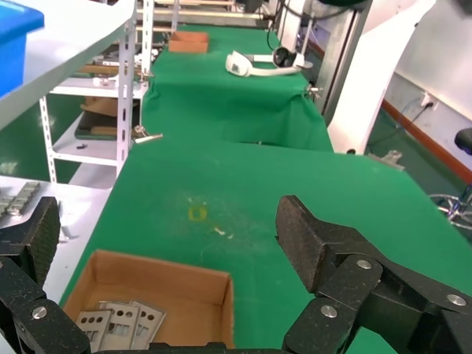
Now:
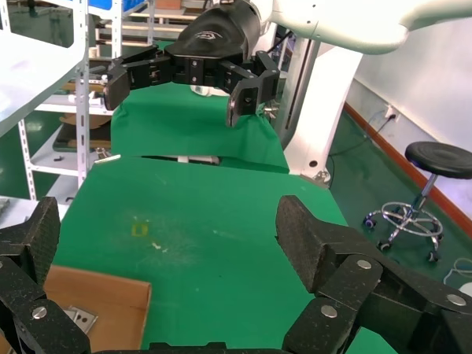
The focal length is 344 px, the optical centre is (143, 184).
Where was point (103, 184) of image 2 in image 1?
[148, 164]
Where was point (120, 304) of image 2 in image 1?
[190, 298]
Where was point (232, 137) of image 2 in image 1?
[272, 120]
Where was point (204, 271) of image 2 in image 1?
[281, 261]
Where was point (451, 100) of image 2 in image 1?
out of view
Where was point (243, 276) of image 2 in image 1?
hidden
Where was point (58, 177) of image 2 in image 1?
[79, 166]
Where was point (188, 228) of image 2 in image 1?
[253, 212]
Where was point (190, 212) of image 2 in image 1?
[252, 194]
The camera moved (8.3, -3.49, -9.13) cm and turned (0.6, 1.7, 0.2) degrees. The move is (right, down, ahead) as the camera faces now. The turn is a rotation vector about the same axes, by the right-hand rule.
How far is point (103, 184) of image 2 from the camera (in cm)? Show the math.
Same point in image 1: (148, 164)
Lens distortion: small
Without the rotation = (148, 164) rotated by (-0.6, -1.7, -0.2) degrees = (138, 168)
Parallax in x = 138 - 103 = 35 px
Pixels from centre = 138 - 143 = -5 px
Depth = (focal length · move right - pixels from centre · move ahead) / parallax = (344 · 8.3 - (-5) · (-9.13)) / 35 = (2855.2 - 45.65) / 35 = 2809.55 / 35 = 80.3 cm
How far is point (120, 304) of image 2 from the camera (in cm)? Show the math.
Same point in image 1: (190, 298)
Lens distortion: small
Without the rotation = (190, 298) rotated by (-0.6, -1.7, -0.2) degrees = (180, 301)
Parallax in x = 180 - 120 = 60 px
Pixels from centre = 180 - 143 = 37 px
Depth = (focal length · move right - pixels from centre · move ahead) / parallax = (344 · 8.3 - 37 · (-9.13)) / 60 = (2855.2 - (-337.81)) / 60 = 3193.01 / 60 = 53.2 cm
